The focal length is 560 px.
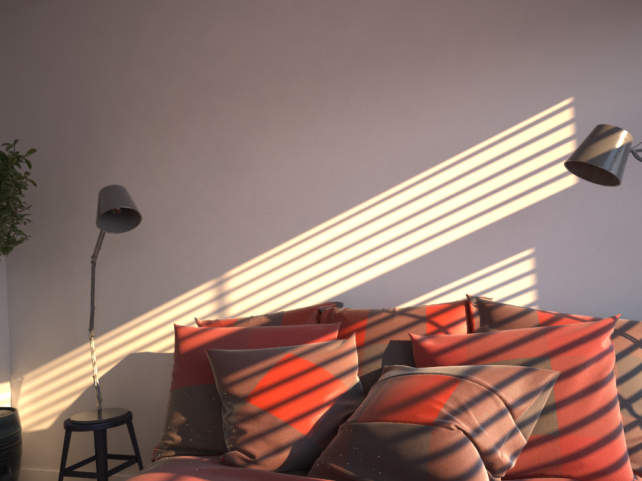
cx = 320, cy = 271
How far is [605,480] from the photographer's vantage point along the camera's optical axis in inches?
63.1

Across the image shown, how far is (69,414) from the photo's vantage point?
10.9 feet

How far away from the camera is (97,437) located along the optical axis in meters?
2.75

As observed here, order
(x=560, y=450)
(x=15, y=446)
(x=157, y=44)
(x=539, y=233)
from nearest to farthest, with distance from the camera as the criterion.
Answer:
(x=560, y=450) → (x=539, y=233) → (x=15, y=446) → (x=157, y=44)

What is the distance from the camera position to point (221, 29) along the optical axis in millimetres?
2969

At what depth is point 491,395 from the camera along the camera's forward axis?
1.66 meters

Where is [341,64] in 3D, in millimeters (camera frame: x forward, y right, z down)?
(2750, 101, -1023)

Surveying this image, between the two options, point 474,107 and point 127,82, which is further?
point 127,82

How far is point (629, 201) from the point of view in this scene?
2336 mm

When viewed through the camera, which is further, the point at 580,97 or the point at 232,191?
the point at 232,191

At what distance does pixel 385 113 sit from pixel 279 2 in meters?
0.84

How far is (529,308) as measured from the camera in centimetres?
227

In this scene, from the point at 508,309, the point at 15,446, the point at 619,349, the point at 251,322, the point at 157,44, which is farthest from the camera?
the point at 157,44

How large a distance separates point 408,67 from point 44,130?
87.2 inches

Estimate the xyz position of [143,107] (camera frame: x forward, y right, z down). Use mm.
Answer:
(3131, -999, -924)

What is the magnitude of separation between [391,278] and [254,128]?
1.07 metres

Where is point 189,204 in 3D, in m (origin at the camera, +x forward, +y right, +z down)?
(3.04, -0.72, -0.36)

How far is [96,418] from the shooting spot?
280 cm

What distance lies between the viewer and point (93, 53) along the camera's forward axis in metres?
3.24

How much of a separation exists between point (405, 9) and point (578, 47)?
804 millimetres

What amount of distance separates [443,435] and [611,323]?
0.81 meters

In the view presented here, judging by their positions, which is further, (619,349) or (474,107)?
(474,107)

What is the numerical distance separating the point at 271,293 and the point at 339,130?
2.93 ft
